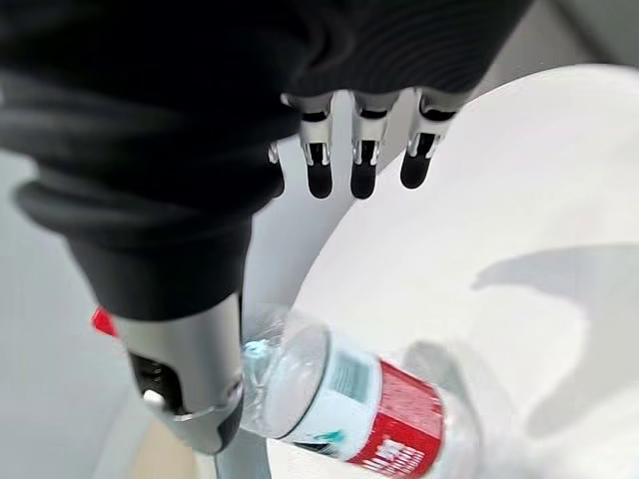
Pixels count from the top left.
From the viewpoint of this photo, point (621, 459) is 14.3 centimeters away.
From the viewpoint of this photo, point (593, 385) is 16.0 centimeters away.
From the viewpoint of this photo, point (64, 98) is 4.3 centimeters away.
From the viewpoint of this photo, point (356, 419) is 16.8 centimeters away.
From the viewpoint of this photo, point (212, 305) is 6.8 centimeters away.
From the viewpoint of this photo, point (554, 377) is 17.5 centimeters away.
